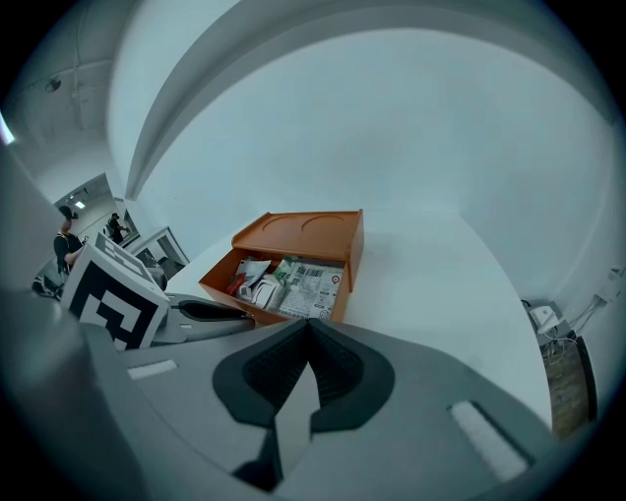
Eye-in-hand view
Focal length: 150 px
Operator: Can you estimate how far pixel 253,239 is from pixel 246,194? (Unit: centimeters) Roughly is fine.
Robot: 45 centimeters
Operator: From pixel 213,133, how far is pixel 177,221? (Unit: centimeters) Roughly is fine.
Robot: 116 centimeters
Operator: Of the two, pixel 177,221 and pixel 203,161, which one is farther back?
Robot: Pixel 177,221
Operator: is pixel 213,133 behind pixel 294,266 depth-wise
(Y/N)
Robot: Y
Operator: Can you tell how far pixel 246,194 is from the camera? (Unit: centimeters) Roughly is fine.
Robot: 62 centimeters
